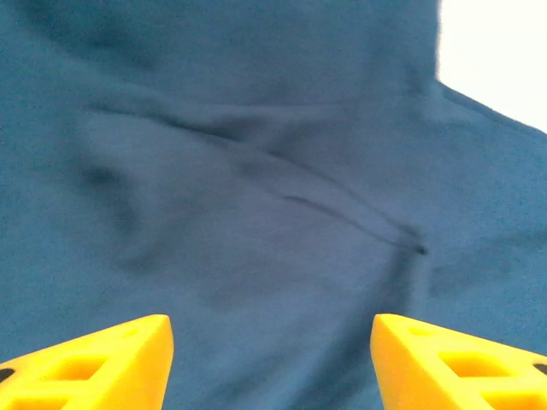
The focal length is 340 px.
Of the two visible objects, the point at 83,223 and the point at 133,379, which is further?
the point at 83,223

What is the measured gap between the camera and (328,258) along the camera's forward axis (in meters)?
0.153

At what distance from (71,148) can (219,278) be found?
0.085m

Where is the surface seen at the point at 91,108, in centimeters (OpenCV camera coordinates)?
(-7.5, -4.2, 14.2)

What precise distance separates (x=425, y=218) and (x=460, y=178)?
0.025m

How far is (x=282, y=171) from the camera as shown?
0.491 feet

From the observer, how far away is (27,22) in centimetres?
13.7

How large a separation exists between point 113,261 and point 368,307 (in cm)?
11.7

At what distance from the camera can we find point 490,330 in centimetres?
16.0

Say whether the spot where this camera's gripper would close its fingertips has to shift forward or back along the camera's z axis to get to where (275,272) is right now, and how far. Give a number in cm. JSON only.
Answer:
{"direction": "forward", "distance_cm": 5.9}

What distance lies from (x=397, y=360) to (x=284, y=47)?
5.07 inches

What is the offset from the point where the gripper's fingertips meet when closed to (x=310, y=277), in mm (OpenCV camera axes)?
(18, -3, 60)

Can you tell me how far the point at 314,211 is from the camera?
152 mm

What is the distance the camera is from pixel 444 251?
15.7cm

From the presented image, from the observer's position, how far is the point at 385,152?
152 mm

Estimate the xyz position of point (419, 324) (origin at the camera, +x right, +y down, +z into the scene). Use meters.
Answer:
(0.037, 0.029, 0.082)

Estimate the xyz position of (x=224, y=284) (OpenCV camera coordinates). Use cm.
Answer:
(-2.0, 3.5, 15.0)

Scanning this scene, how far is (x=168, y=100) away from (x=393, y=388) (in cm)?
13.2

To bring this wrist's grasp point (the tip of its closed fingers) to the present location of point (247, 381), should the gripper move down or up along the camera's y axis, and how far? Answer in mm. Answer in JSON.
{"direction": "down", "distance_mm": 45}

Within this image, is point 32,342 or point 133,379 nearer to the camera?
point 133,379

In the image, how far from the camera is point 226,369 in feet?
0.498

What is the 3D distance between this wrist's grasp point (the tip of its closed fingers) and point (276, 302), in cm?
6.0

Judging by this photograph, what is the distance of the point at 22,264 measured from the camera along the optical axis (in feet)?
0.471
